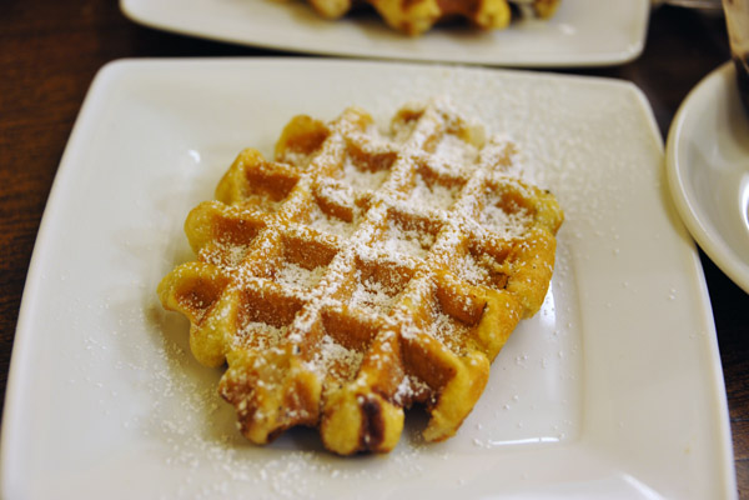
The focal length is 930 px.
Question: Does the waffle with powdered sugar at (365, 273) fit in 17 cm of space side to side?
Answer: Yep

